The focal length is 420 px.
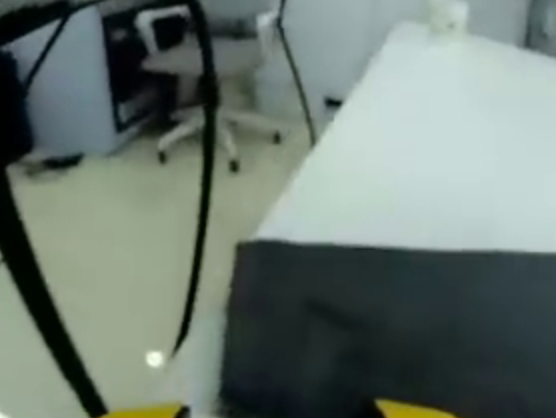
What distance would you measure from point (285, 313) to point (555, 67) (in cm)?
86.6

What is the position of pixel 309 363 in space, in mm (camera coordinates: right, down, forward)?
(12, 59, 156)

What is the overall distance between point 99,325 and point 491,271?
39.45 inches

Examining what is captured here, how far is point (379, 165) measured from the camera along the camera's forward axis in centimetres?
29.1

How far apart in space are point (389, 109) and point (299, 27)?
1.859 metres

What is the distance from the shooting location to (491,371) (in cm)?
15.0

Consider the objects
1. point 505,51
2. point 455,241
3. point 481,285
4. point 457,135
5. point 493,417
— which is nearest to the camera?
point 493,417

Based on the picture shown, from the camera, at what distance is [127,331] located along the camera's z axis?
3.205 feet

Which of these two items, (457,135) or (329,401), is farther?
(457,135)

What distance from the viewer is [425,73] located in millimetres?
513

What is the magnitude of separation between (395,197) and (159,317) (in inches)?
35.33

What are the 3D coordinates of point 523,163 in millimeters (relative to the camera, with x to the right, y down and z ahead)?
(203, -39, 311)

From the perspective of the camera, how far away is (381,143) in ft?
1.059

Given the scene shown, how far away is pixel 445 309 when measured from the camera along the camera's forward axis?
179 millimetres

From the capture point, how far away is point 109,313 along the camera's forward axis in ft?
3.351

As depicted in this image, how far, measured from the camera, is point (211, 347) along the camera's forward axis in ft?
0.530

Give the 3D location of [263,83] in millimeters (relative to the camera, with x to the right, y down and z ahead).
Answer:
(-72, -605, 1986)

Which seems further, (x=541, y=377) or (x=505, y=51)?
(x=505, y=51)

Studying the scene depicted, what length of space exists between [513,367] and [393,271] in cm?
7.5

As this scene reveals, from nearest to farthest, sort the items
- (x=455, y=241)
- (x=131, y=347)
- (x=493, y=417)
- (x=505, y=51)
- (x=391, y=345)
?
(x=493, y=417), (x=391, y=345), (x=455, y=241), (x=505, y=51), (x=131, y=347)

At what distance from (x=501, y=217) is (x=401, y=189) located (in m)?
0.068

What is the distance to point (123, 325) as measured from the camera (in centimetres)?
99.3

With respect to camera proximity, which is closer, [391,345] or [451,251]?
[391,345]
